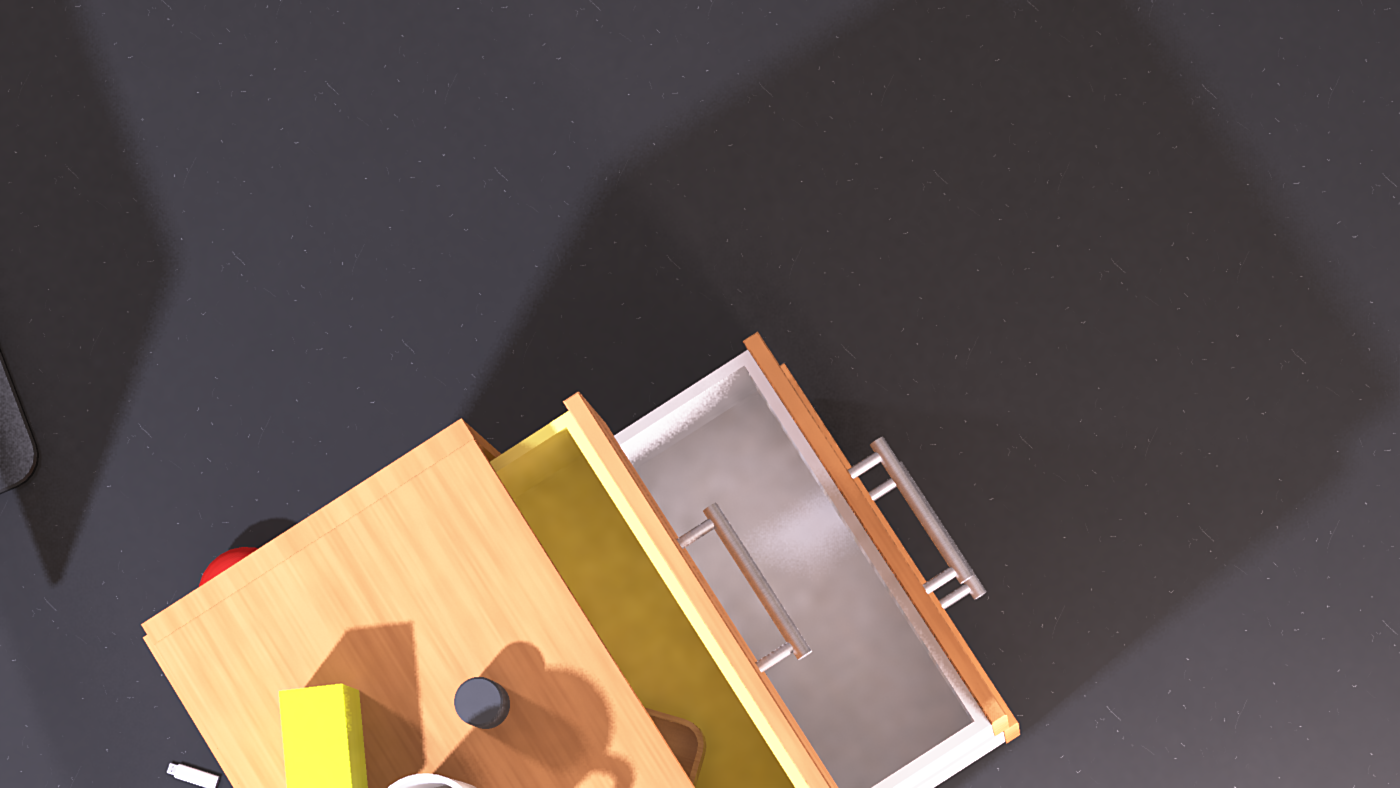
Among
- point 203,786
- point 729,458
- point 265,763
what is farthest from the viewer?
point 203,786

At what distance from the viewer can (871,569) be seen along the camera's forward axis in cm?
268.6

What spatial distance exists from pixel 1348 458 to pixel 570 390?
0.604 metres

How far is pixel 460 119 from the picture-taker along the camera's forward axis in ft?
9.700

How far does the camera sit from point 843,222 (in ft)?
9.568

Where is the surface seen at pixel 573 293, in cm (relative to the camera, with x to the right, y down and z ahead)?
(-10.0, -7.9, 292.8)

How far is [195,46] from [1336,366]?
3.080 ft

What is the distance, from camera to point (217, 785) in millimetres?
2897

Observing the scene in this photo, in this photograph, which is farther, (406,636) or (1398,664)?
(1398,664)

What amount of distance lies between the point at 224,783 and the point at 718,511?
2.064 ft

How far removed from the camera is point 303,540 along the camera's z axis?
2.384 m

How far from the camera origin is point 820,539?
8.833ft

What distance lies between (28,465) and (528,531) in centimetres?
70.6

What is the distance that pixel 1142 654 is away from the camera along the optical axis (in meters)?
2.846

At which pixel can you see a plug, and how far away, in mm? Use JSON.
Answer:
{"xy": [193, 775], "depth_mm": 2892}

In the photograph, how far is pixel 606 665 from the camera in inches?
92.70

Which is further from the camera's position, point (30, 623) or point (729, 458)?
point (30, 623)

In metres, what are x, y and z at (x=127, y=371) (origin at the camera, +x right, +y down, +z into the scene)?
(-0.454, -0.018, 2.952)
